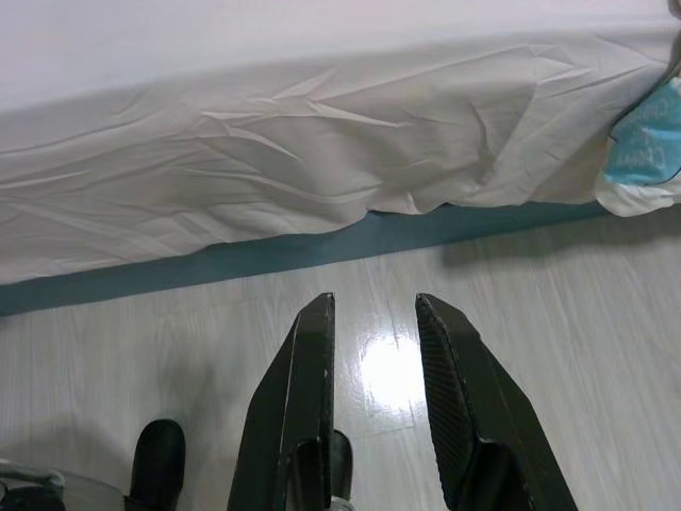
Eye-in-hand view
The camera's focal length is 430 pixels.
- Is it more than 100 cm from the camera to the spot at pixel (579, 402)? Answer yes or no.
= No.
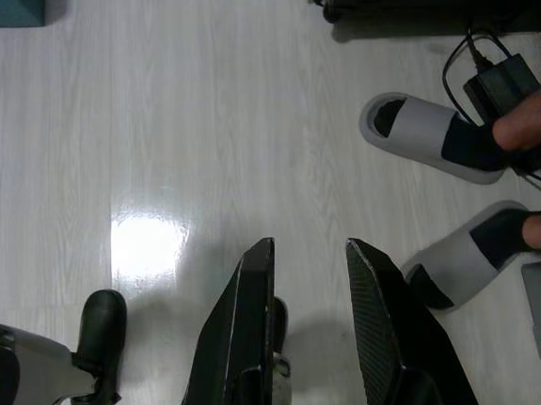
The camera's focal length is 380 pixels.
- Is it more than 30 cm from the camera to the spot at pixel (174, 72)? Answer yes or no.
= Yes.
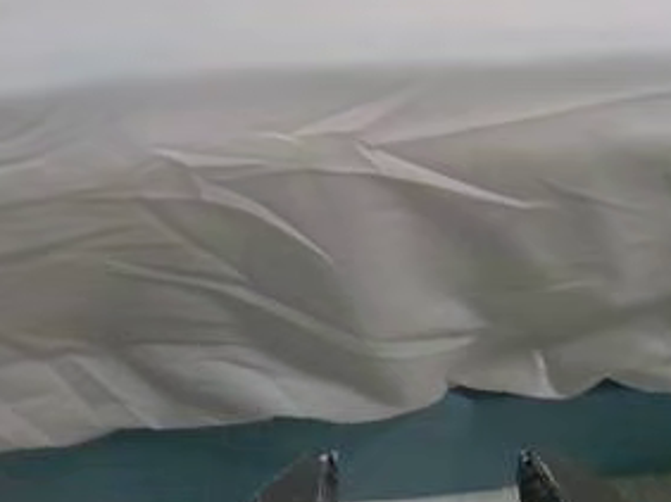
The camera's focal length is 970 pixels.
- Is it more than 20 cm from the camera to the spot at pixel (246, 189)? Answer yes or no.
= Yes.
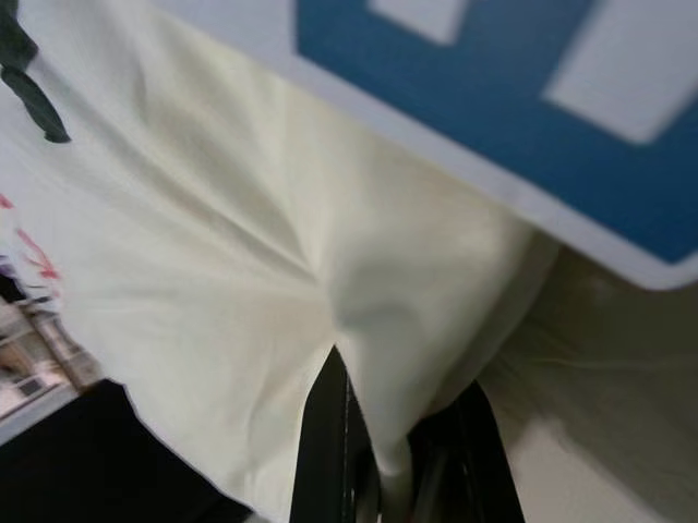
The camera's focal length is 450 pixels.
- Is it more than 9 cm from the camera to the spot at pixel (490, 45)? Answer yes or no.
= No.
